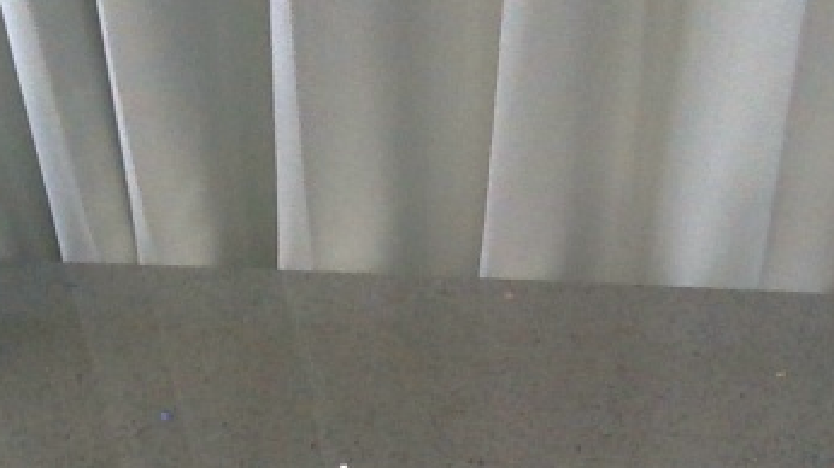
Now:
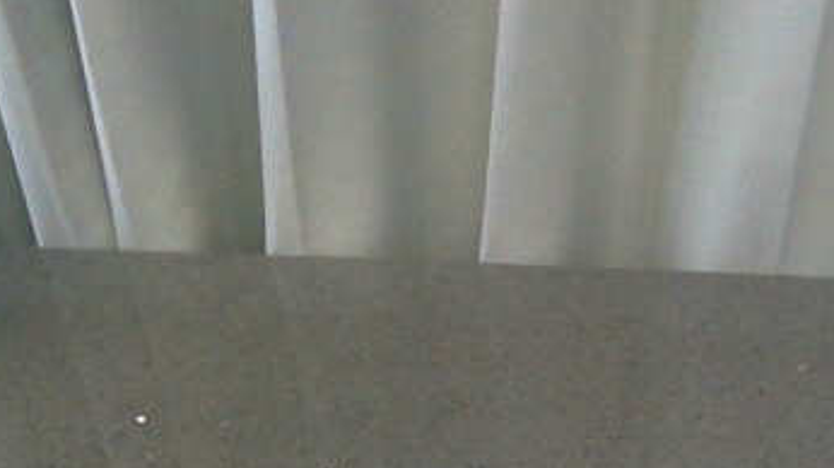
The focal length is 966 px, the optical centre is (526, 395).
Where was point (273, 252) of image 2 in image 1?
[285, 266]
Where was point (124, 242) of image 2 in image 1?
[144, 257]
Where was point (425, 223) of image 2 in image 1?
[429, 240]
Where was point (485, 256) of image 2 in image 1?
[485, 272]
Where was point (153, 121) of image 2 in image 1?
[175, 144]
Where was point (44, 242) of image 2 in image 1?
[69, 257]
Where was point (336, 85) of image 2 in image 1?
[347, 111]
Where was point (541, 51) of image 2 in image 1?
[538, 81]
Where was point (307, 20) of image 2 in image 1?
[321, 51]
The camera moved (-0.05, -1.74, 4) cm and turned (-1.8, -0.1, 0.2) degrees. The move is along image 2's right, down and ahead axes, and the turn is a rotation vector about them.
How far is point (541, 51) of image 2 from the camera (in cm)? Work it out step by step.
In image 1: (538, 81)
Lens distortion: small
Without the rotation = (538, 81) rotated by (1.8, 0.1, -0.2) degrees = (539, 47)
Parallax in y = 47 - 51 = -4 px, too small to triangulate
Depth ~ 59.5 cm
